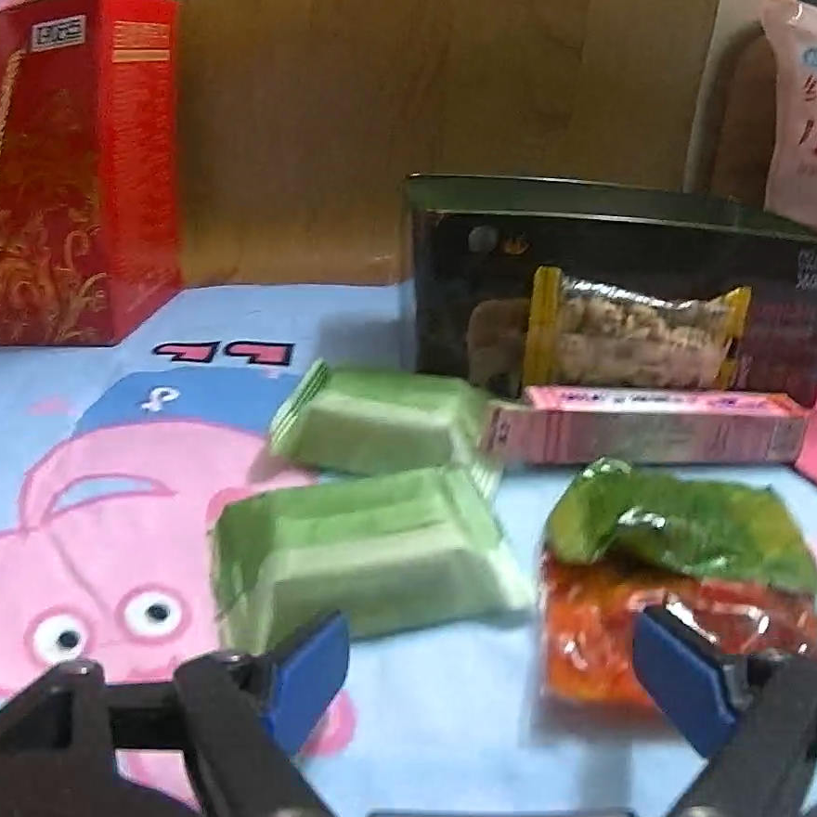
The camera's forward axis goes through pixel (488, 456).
Operator: Tell me the x, y and z of the green pouch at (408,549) as seen from the camera, in centimeters, with x right, y up, z backward.
Robot: (-2.4, -2.3, -18.2)
